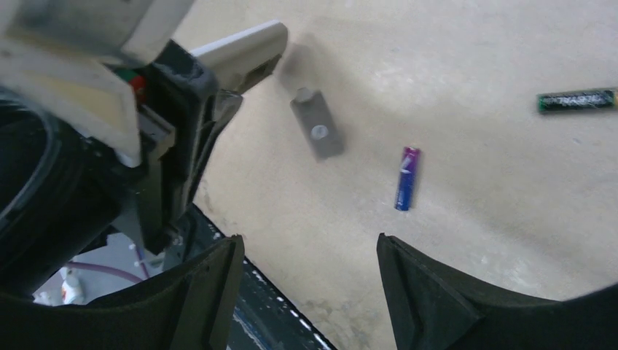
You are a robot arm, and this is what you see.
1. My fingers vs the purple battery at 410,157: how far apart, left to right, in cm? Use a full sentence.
The arm's lateral step to align the jaws with the purple battery at 410,157 is 6.5 cm to the right.
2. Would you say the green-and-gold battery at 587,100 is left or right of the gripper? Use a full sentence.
In this image, the green-and-gold battery at 587,100 sits on the gripper's right.
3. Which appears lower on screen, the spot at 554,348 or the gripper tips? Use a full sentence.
In the photo, the spot at 554,348 appears lower than the gripper tips.
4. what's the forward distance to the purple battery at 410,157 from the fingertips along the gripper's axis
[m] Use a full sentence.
The along-axis distance from the fingertips to the purple battery at 410,157 works out to 0.071 m.
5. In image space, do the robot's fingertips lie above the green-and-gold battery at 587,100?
No.
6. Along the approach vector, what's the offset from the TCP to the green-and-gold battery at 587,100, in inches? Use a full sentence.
In the gripper's forward direction, the gap from the tips to the green-and-gold battery at 587,100 measures 1.9 in.
